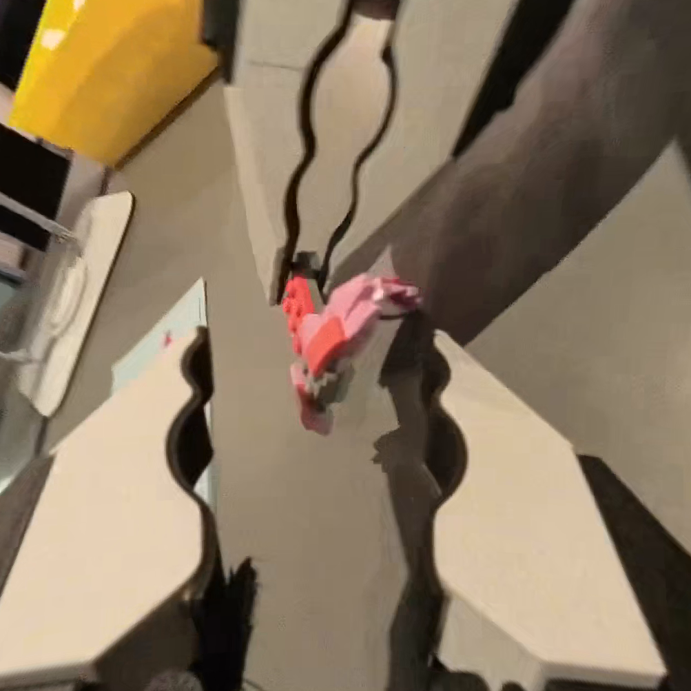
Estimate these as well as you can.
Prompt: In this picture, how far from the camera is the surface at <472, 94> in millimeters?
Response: 150

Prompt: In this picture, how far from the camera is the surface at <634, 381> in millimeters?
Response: 162

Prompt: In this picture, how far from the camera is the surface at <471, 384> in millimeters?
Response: 112

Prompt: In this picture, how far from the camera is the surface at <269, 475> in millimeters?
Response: 258

